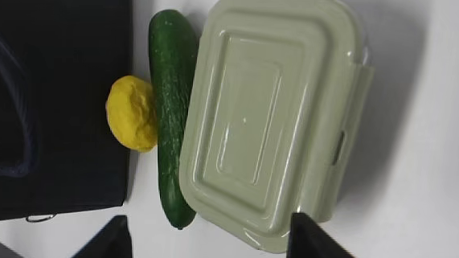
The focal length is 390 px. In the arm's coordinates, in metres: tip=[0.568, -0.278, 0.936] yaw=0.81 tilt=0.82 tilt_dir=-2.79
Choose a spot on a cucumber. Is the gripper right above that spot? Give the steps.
Cucumber: pixel (173, 39)
Spot straight below the gripper: (382, 181)
Error right in the image ≈ -0.139 m
Error up in the image ≈ 0.095 m
Image right, in the arm's axes = (cos(yaw), sin(yaw)) = (cos(0.81), sin(0.81)) = (0.689, 0.724)
Image up, in the arm's axes = (-sin(yaw), cos(yaw)) = (-0.724, 0.689)
Move = error right · image right + error up · image up = -0.139 · (0.689, 0.724) + 0.095 · (-0.724, 0.689) = (-0.165, -0.035) m
Target = tip + move = (0.568, -0.278) + (-0.165, -0.035) = (0.403, -0.313) m
Distance to move = √((-0.165)² + (-0.035)²) = 0.169 m
Lined up (within 0.02 m)? 0.169 ≥ 0.02, so no
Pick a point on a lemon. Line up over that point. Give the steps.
Lemon: pixel (130, 104)
Spot straight below the gripper: (382, 181)
Error right in the image ≈ -0.188 m
Error up in the image ≈ 0.050 m
Image right, in the arm's axes = (cos(yaw), sin(yaw)) = (cos(0.81), sin(0.81)) = (0.689, 0.724)
Image up, in the arm's axes = (-sin(yaw), cos(yaw)) = (-0.724, 0.689)
Move = error right · image right + error up · image up = -0.188 · (0.689, 0.724) + 0.050 · (-0.724, 0.689) = (-0.166, -0.102) m
Target = tip + move = (0.568, -0.278) + (-0.166, -0.102) = (0.402, -0.380) m
Distance to move = √((-0.166)² + (-0.102)²) = 0.195 m
Lined up to begin with (within 0.02 m)? 0.195 ≥ 0.02, so no
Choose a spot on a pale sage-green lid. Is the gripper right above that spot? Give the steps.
Pale sage-green lid: pixel (282, 80)
Spot straight below the gripper: (382, 181)
Error right in the image ≈ -0.031 m
Error up in the image ≈ 0.057 m
Image right, in the arm's axes = (cos(yaw), sin(yaw)) = (cos(0.81), sin(0.81)) = (0.689, 0.724)
Image up, in the arm's axes = (-sin(yaw), cos(yaw)) = (-0.724, 0.689)
Move = error right · image right + error up · image up = -0.031 · (0.689, 0.724) + 0.057 · (-0.724, 0.689) = (-0.063, 0.017) m
Target = tip + move = (0.568, -0.278) + (-0.063, 0.017) = (0.505, -0.261) m
Distance to move = √((-0.063)² + 0.017²) = 0.065 m
Lined up (within 0.02 m)? 0.065 ≥ 0.02, so no
